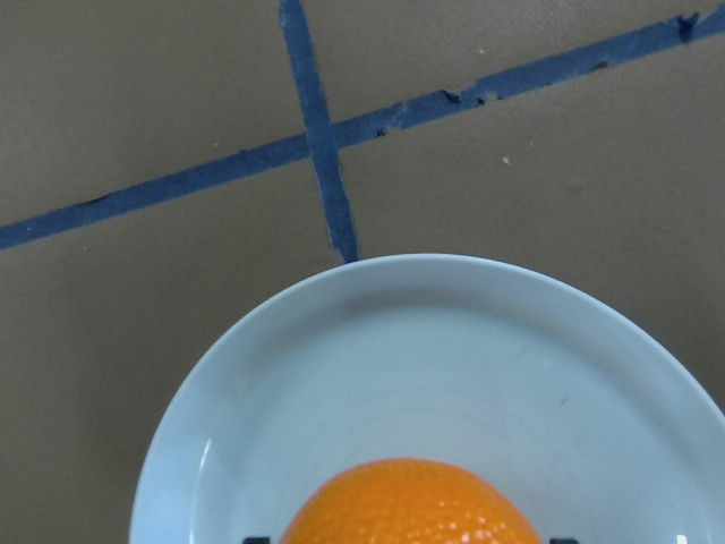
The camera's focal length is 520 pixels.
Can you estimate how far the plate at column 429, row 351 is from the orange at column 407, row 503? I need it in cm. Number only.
5.3
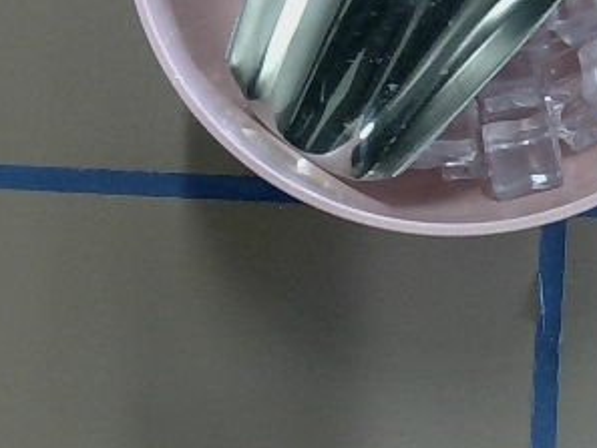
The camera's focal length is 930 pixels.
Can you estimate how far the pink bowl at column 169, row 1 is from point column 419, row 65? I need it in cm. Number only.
8.3
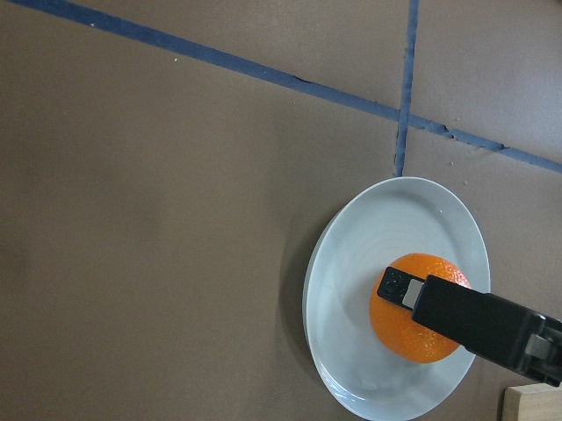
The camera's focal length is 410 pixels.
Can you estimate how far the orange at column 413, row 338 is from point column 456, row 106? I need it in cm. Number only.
21.3
